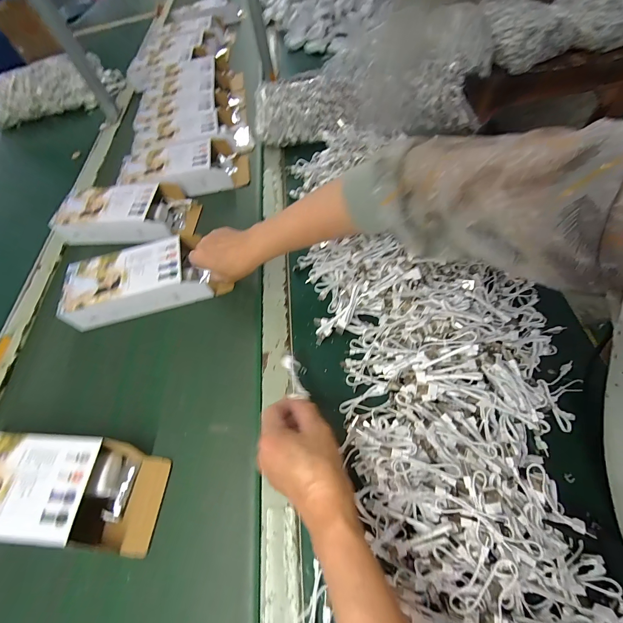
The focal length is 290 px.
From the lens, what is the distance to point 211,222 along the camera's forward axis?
59.8cm

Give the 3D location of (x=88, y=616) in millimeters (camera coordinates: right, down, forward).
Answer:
(-237, 324, 312)

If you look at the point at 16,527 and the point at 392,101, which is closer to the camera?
the point at 16,527

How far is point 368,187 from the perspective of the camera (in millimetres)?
289

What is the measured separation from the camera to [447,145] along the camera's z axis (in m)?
0.26

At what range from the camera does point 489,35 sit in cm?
68.4

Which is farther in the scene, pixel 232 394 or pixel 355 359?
pixel 232 394

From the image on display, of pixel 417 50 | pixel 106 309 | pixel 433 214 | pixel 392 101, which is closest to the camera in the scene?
pixel 433 214

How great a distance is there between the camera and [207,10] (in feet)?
3.39

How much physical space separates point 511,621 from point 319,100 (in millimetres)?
760

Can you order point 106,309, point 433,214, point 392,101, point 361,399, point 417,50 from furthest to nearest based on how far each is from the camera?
point 417,50
point 392,101
point 106,309
point 361,399
point 433,214

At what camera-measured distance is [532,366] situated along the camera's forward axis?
360 millimetres

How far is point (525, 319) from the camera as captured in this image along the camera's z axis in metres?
0.40

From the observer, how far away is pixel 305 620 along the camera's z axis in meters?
0.28

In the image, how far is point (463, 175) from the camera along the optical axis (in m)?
0.25

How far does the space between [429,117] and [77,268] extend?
70.4cm

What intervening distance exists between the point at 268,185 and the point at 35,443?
0.54m

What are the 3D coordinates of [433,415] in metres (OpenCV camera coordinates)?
(0.134, 0.115, 0.323)

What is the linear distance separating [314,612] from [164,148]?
2.532 feet

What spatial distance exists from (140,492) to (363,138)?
1.993 ft

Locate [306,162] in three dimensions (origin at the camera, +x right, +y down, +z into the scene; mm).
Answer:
(-10, -267, 526)

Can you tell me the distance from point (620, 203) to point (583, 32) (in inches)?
34.82
